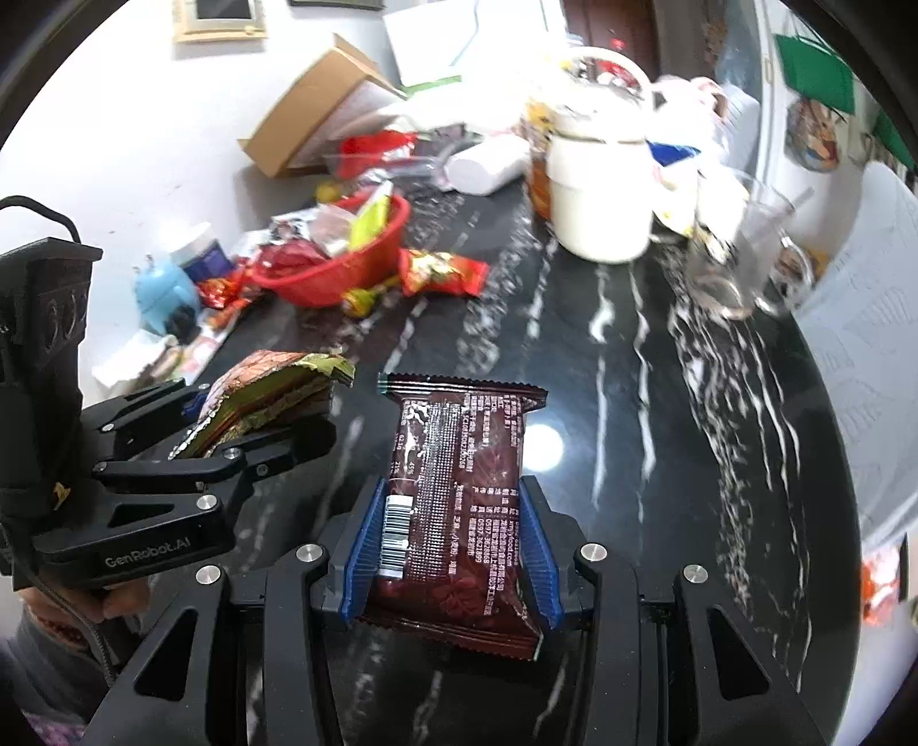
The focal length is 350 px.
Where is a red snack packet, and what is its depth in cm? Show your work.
Location: (425, 273)
Endpoints: (398, 272), (487, 273)
Apparent size = sqrt((487 - 398)**2 + (273 - 272)**2) = 89 px
Real size ~ 7.9 cm
Depth = focal length * real size / apparent size = 350 * 7.9 / 89 = 31.1 cm
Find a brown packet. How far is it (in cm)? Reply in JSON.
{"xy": [447, 576], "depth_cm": 9.6}
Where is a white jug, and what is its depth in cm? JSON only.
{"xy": [601, 162], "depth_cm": 21.3}
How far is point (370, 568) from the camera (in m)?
0.087
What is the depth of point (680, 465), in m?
0.169
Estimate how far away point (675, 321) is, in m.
0.235
